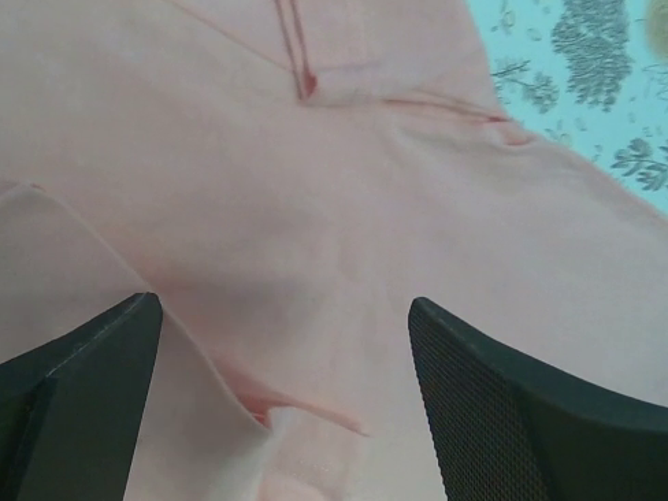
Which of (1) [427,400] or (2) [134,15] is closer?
(1) [427,400]

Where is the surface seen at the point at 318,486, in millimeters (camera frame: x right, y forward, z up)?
(-6, 211, -92)

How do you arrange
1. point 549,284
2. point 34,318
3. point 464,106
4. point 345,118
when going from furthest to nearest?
point 549,284 > point 464,106 > point 345,118 > point 34,318

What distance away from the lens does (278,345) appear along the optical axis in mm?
197

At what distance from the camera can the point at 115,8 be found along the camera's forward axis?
15.7 cm

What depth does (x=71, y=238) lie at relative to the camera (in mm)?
156

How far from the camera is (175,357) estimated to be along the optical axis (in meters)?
0.171

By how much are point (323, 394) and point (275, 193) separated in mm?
80

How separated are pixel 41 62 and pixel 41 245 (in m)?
0.054

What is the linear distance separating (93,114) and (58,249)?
0.043m

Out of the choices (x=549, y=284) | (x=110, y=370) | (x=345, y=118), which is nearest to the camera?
(x=110, y=370)

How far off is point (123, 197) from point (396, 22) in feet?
0.408

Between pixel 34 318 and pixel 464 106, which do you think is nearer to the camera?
pixel 34 318

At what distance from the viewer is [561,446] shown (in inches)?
2.74

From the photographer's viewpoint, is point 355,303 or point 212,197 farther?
point 355,303

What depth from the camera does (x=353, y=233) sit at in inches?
8.21

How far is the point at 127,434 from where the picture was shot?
0.120 m

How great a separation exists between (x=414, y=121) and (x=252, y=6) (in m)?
0.078

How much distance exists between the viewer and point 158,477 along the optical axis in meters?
0.174

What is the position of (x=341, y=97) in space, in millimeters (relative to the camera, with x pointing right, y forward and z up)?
(3, 200, 57)

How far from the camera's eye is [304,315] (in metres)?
0.201

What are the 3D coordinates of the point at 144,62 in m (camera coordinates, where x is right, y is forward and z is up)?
(-0.060, 0.163, 0.059)

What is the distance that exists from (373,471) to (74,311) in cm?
13.7
